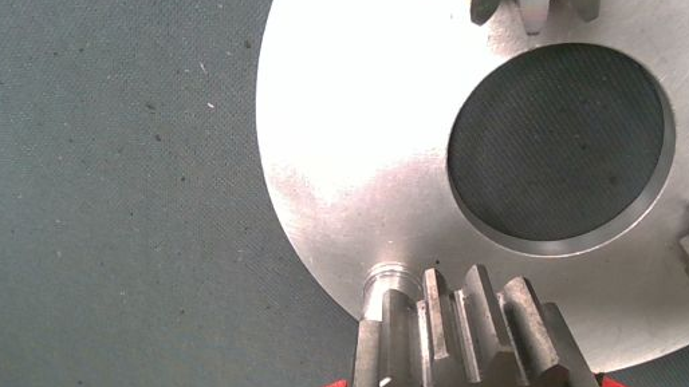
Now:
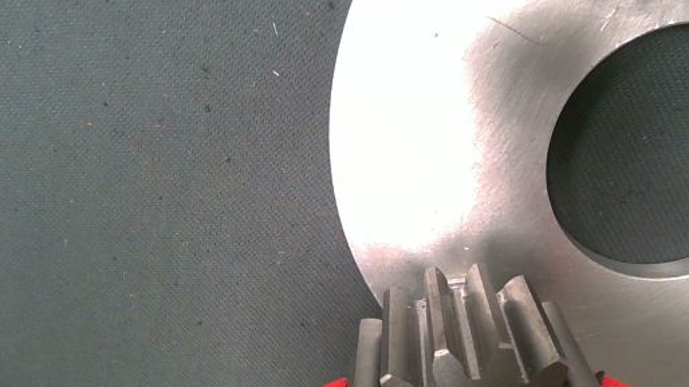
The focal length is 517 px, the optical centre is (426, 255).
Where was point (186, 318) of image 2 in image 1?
[171, 308]
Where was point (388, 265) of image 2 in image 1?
[327, 259]
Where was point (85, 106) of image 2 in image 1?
[53, 143]
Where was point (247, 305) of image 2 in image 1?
[219, 295]
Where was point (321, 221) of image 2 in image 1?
[269, 223]
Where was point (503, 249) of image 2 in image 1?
[421, 240]
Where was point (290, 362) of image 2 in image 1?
[263, 337]
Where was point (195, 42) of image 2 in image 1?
[137, 83]
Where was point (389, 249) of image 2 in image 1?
[326, 246]
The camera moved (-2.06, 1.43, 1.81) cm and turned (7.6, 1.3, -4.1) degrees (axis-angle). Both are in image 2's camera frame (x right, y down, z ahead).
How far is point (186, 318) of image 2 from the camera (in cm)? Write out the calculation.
Same point in image 1: (171, 308)
Lens distortion: small
Corrected for the turn = (171, 308) rotated by (-7.6, -1.3, 4.1) degrees = (145, 360)
Shift in y = 360 - 318 = 42 px
Pixels from centre = 360 - 255 = 105 px
Depth = (focal length * move down - pixels from centre * move ahead) / shift = (517 * 1.43 - 105 * 1.81) / 42 = (739.31 - 190.05) / 42 = 549.26 / 42 = 13.1 cm
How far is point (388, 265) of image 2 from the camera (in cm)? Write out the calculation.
Same point in image 1: (327, 259)
Lens distortion: small
Corrected for the turn = (327, 259) rotated by (-7.6, -1.3, 4.1) degrees = (311, 321)
Shift in x = 311 - 388 = -77 px
Pixels from centre = 311 - 426 = -115 px
Depth = (focal length * move right - pixels from centre * move ahead) / shift = (517 * (-2.06) - (-115) * 1.81) / (-77) = (-1065.02 - (-208.15)) / (-77) = -856.87 / (-77) = 11.1 cm
